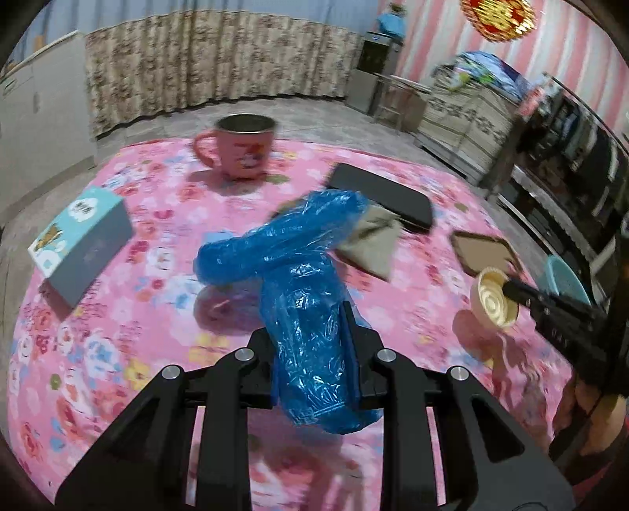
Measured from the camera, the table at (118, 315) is fifteen centimetres away.
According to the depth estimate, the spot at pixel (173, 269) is nineteen centimetres from the camera.
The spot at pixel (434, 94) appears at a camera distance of one hundred sixty-five centimetres.
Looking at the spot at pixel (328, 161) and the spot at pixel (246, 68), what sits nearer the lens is the spot at pixel (328, 161).
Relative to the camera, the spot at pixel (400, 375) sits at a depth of six centimetres.
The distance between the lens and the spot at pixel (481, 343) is nineteen centimetres.
